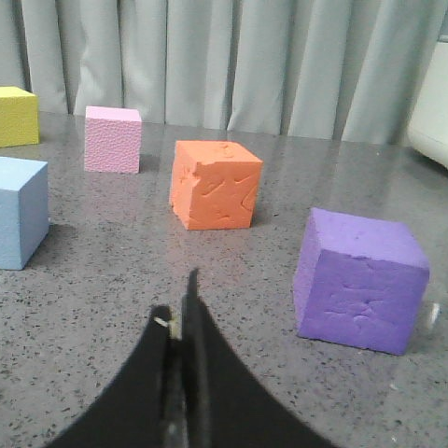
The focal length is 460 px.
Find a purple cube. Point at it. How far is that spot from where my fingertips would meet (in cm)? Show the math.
Where the fingertips would meet: pixel (183, 339), depth ≈ 11.7 cm
Purple cube: pixel (362, 275), depth ≈ 24.9 cm
Ahead = object depth - fingertip depth = 24.9 - 11.7 = 13.2 cm
Right of the fingertips ≈ 10.0 cm
Down from the fingertips ≈ 0.2 cm
Distance = √(ahead² + right² + down²) = √(13.2² + 10.0² + 0.2²) = 16.6 cm
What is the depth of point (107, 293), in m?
0.294
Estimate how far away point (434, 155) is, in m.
0.610
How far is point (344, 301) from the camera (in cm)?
25.7
